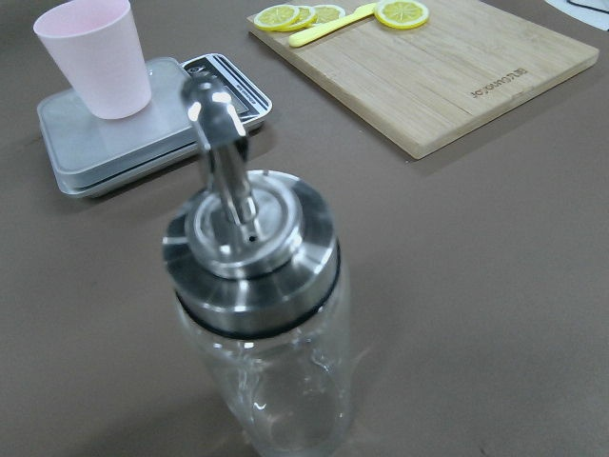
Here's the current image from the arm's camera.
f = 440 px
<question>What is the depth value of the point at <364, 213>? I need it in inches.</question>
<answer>About 13.8 in.</answer>
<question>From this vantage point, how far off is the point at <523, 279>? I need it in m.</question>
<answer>The camera is 0.298 m from the point at <523, 279>.</answer>
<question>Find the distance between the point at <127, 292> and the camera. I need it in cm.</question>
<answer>Approximately 32.1 cm.</answer>
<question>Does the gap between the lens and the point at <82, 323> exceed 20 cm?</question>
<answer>yes</answer>
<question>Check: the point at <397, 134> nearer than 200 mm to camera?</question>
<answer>no</answer>
